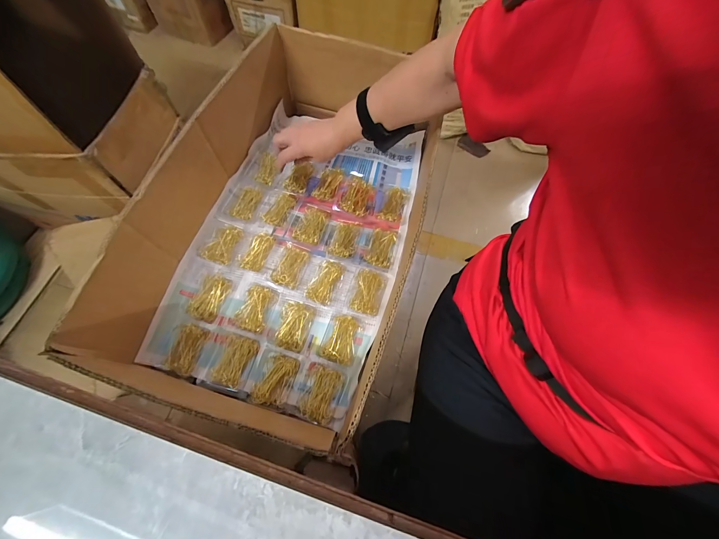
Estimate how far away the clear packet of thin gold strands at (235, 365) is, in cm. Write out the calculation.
Edges: (247, 337), (223, 386)
Real span ≈ 8.1 cm
Span in the image = √((247 - 223)² + (386 - 337)²) = 55 px
Focal length ≈ 300 px
Distance = focal length · real span / span in the image = 300 · 8.1 / 55 = 44.2 cm
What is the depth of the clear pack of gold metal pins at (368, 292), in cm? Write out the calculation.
Edges: (374, 270), (362, 313)
Real span ≈ 7.3 cm
Span in the image = √((374 - 362)² + (313 - 270)²) = 45 px
Distance = focal length · real span / span in the image = 300 · 7.3 / 45 = 48.7 cm
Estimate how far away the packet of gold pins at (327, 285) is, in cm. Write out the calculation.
Edges: (334, 261), (315, 302)
Real span ≈ 7.5 cm
Span in the image = √((334 - 315)² + (302 - 261)²) = 45 px
Distance = focal length · real span / span in the image = 300 · 7.5 / 45 = 50.0 cm
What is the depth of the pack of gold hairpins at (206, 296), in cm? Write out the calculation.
Edges: (221, 275), (196, 319)
Real span ≈ 8.1 cm
Span in the image = √((221 - 196)² + (319 - 275)²) = 51 px
Distance = focal length · real span / span in the image = 300 · 8.1 / 51 = 47.6 cm
